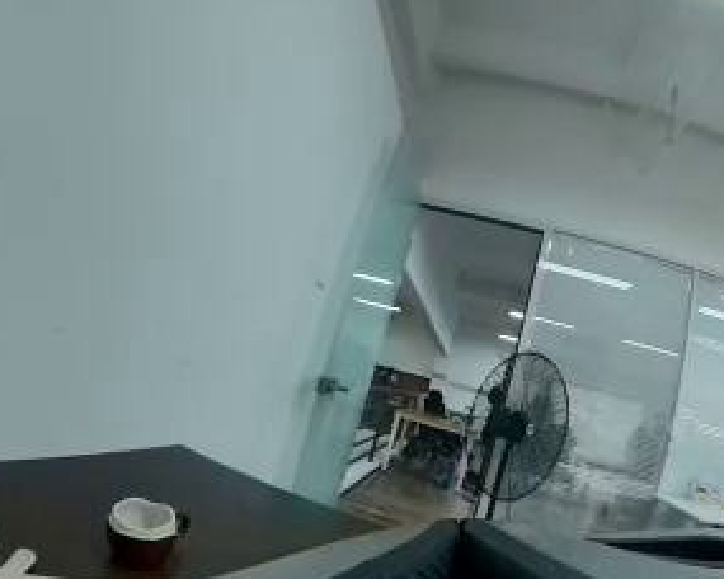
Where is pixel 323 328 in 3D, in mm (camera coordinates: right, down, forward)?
(-198, 199, 1994)

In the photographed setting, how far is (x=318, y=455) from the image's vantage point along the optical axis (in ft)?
6.723

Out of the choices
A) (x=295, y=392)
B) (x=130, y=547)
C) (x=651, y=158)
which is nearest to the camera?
(x=130, y=547)

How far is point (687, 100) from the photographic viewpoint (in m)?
2.163

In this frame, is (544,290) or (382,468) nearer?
(544,290)

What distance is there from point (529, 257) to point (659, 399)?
1.488m

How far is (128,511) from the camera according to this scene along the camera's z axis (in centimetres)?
52.1

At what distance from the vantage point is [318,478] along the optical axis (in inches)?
83.51

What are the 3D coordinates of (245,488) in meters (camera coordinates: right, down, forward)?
(-0.318, 0.497, 0.915)

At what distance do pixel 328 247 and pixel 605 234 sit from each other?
6.847 feet

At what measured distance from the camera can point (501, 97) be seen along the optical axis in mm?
3004

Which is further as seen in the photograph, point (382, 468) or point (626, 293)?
point (382, 468)

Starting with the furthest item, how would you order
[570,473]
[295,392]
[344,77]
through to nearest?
[570,473] > [295,392] > [344,77]

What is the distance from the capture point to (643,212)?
2.463m

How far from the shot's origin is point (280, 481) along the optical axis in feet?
5.957

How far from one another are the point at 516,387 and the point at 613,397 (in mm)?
849

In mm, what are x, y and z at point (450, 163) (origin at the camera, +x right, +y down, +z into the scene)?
(678, -1022, 2980)

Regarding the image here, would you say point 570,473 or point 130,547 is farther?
point 570,473

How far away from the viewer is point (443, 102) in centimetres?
313.3

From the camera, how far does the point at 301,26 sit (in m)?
1.181

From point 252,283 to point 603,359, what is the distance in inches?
92.55

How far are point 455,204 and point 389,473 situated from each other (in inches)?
97.04

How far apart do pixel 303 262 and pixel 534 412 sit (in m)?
1.512
